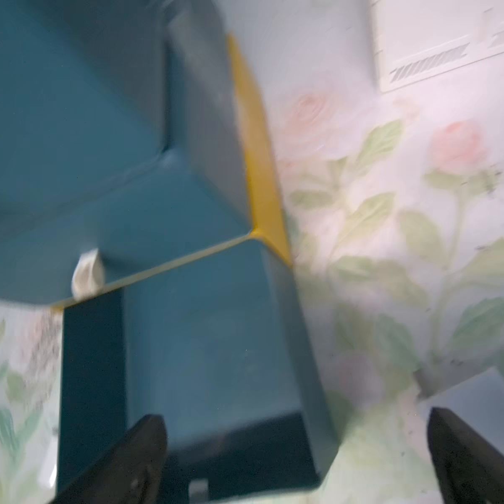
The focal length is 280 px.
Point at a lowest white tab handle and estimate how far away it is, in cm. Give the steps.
Position in the image: (87, 277)
Edges: (86, 252), (88, 297)
Size in pixels = sqrt((88 - 86)^2 + (297 - 252)^2) = 45 px
True size ≈ 2.6 cm
Depth = focal length * true size / size in pixels = 280 * 2.6 / 45 = 16.2 cm
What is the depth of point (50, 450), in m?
0.285
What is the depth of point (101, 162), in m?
0.113
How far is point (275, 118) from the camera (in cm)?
31.4
